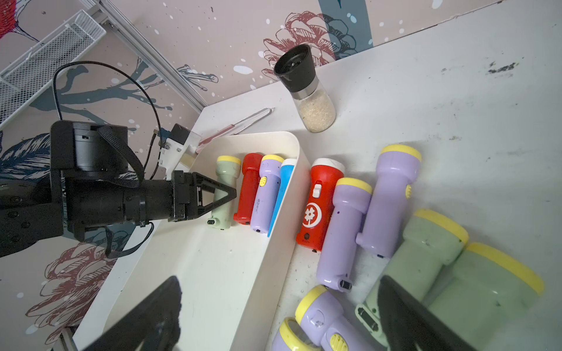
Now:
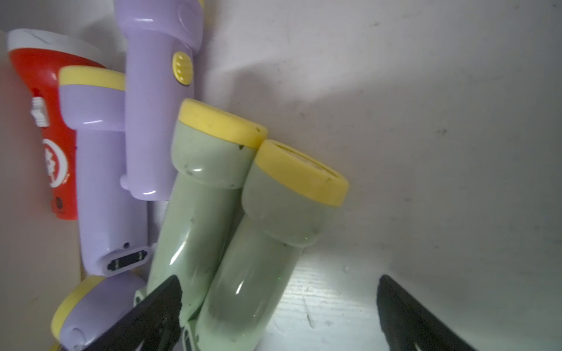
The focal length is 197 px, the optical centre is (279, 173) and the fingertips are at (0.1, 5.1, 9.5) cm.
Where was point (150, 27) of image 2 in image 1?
[399, 172]
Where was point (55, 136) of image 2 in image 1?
[319, 203]
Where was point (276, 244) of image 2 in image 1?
[490, 302]
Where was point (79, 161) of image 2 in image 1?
[333, 219]
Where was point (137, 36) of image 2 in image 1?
[390, 174]
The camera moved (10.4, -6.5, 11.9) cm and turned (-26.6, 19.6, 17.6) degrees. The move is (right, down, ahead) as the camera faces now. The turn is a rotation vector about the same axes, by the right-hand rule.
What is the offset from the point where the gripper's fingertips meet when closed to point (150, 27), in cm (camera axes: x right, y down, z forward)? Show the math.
Same point in image 1: (399, 172)
Lens distortion: small
With the camera's turn undone = (399, 172) rotated by (26.6, -19.6, -17.6) degrees = (311, 52)
Parallax in x = 311 - 150 = 161 px
Pixels from centre = 311 - 279 = 32 px
Depth = (focal length * move right - pixels from centre * move ahead) / parallax = (197 * 10.4 - 32 * 11.9) / 161 = (2048.8 - 380.8) / 161 = 1668 / 161 = 10.4 cm
Right of the camera: about -6.8 cm
Down from the camera: about -7.2 cm
From the fingertips = (right, down, depth) - fingertips = (-6.8, -7.2, 10.4) - (0.1, 5.1, 9.5) = (-6.9, -12.3, 0.9) cm
Between the fingers? no
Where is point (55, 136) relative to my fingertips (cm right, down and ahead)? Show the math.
Same point in image 1: (319, 203)
Lens distortion: small
With the camera's turn undone = (319, 203) rotated by (26.6, -19.6, -17.6) degrees = (244, 107)
Parallax in x = 244 - 55 = 189 px
Pixels from centre = 244 - 279 = -35 px
Depth = (focal length * move right - pixels from centre * move ahead) / parallax = (197 * 10.4 - (-35) * 11.9) / 189 = (2048.8 - (-416.5)) / 189 = 2465.3 / 189 = 13.0 cm
Right of the camera: about -14.8 cm
Down from the camera: about -2.3 cm
From the fingertips = (right, down, depth) - fingertips = (-14.8, -2.3, 13.0) - (0.1, 5.1, 9.5) = (-14.9, -7.4, 3.5) cm
Between the fingers? no
